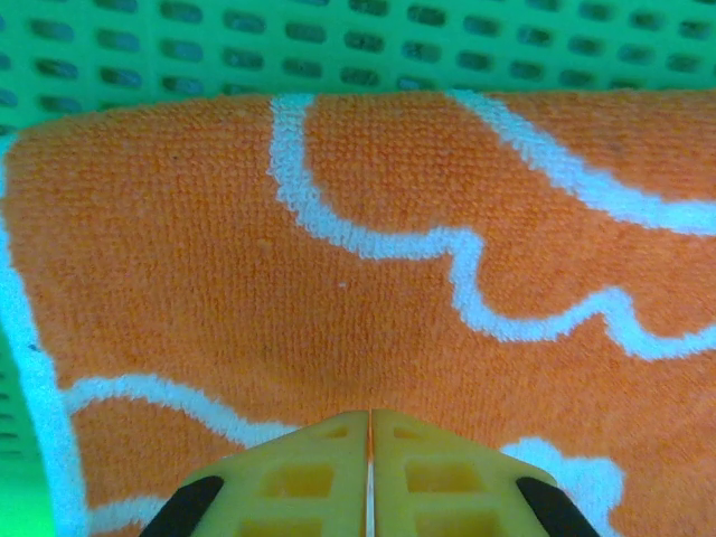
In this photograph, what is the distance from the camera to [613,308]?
0.097 metres

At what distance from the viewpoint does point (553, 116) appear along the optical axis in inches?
3.17

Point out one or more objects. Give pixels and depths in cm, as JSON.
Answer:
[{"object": "orange towel", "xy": [369, 180], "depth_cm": 7.9}]

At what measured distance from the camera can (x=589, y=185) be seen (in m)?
0.082

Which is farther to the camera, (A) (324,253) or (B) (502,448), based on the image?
(B) (502,448)

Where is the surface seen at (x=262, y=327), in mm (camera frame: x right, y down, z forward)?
(-21, 12, 90)

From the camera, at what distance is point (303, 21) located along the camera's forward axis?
84 mm

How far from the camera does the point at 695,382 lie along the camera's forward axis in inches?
4.13

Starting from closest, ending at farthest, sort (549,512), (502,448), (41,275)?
(549,512), (41,275), (502,448)

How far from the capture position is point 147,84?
0.086 m

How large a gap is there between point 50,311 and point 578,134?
103 millimetres

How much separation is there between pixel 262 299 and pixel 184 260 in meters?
0.016

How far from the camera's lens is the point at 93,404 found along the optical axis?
89 mm

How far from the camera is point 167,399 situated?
3.72 inches

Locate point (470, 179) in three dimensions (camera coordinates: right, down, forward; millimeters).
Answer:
(20, -16, 80)

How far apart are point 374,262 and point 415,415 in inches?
1.62

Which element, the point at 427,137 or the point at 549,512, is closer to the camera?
the point at 549,512

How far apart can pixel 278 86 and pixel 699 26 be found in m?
0.090
